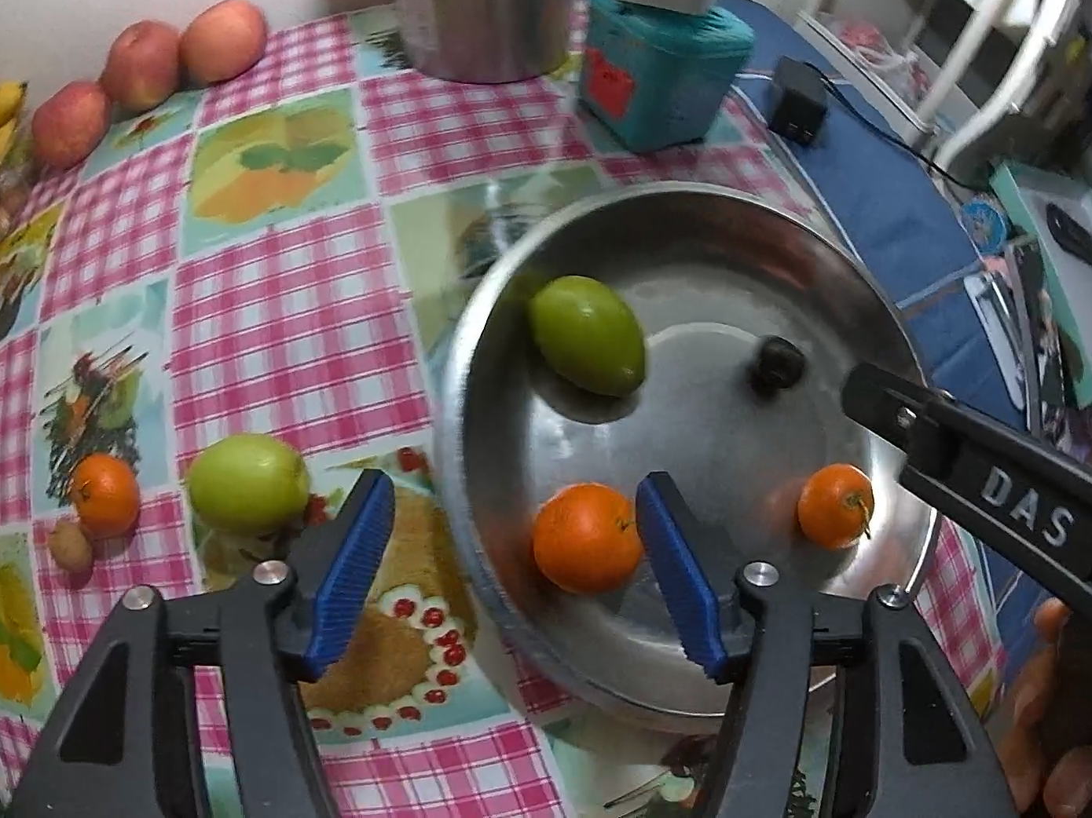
The displacement taking the dark round fruit at (778, 363) to the green mango at (587, 336), expressed in the camera's left/right, up/down and forward/back, is 9.1 centimeters to the left, 1.1 centimeters up and 1.4 centimeters back.
The dark round fruit at (778, 363) is the target; the vertical direction the teal box at (664, 67) needs to travel in the image is down.
The green apple is the target; the vertical direction the teal box at (664, 67) needs to travel in the image is down.
To place the wide steel basin at (888, 299) at the green apple, the robot would have to move it horizontally to the left in the image.
Carrying the larger orange at (587, 548) to the green apple means a horizontal move to the left in the frame.
